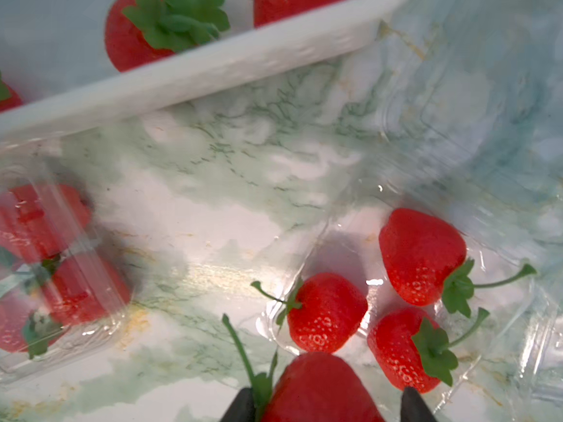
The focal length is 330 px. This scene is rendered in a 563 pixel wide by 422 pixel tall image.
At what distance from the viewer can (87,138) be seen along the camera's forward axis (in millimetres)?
197

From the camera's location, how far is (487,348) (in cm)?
17.3

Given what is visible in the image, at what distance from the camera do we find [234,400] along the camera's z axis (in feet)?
0.294

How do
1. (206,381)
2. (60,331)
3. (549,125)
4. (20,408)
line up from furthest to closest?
(20,408) > (206,381) > (60,331) > (549,125)

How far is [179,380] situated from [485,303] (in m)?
0.196

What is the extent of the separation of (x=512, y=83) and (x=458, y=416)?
17.8 centimetres

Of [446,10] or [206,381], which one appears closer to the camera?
[446,10]

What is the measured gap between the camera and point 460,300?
14.2 cm

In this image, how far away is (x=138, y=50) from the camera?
0.146 meters

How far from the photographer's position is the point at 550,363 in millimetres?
167

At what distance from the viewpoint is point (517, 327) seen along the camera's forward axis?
6.57 inches

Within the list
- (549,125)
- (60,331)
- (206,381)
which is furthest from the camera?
(206,381)

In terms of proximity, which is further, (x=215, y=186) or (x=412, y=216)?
(x=215, y=186)

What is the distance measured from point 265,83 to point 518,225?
0.146m

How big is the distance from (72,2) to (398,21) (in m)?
0.164

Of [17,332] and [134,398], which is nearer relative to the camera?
[17,332]

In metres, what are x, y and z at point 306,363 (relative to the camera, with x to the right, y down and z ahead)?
(0.008, 0.040, 0.089)

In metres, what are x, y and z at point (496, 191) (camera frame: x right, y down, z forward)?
(0.110, -0.009, 0.156)

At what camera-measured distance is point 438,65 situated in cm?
15.0

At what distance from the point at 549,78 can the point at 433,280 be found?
0.337ft

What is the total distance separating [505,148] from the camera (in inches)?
5.94

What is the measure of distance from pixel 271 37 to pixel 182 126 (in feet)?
0.351

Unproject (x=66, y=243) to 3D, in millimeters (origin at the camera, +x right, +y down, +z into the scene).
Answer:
(-118, 17, 194)
